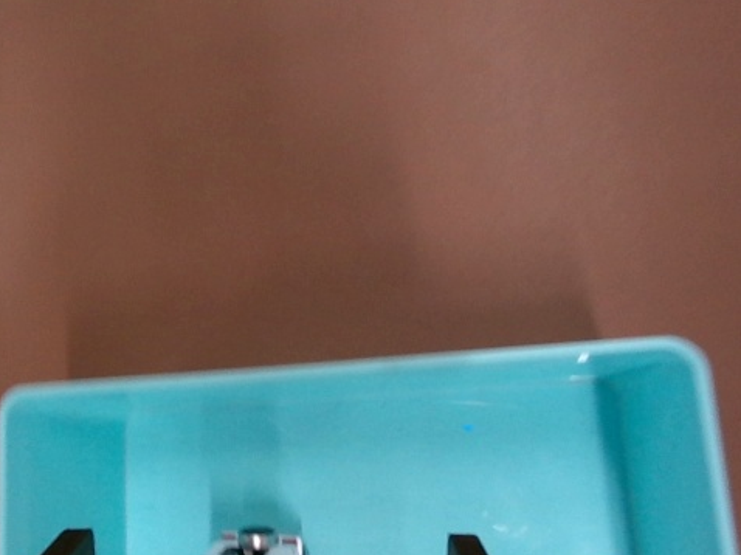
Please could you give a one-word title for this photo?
Container
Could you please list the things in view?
A turquoise tray on a brown surface, a small partly visible object with metallic and pale parts, and two dark gripper tips are in view.
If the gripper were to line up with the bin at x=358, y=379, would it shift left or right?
right
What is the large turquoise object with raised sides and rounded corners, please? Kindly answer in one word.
Tray
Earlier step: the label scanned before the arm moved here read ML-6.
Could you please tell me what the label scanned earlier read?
The label scanned earlier read ML-6.
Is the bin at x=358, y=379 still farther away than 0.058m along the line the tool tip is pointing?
yes
